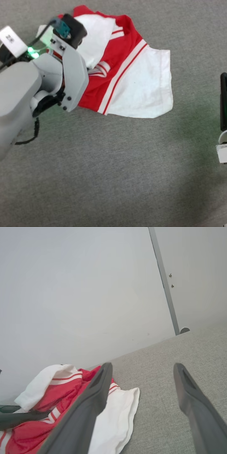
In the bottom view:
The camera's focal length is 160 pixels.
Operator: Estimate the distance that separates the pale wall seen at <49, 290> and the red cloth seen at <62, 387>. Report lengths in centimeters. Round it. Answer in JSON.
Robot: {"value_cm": 34}
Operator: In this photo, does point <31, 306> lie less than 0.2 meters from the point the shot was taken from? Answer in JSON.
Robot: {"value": false}
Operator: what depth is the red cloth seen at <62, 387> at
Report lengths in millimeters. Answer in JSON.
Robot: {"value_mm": 264}
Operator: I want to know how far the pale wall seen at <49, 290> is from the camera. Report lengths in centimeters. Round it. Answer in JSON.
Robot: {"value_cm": 50}
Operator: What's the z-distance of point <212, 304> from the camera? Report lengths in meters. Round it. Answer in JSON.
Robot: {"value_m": 0.53}
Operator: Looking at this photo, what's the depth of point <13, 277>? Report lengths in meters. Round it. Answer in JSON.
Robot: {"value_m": 0.49}
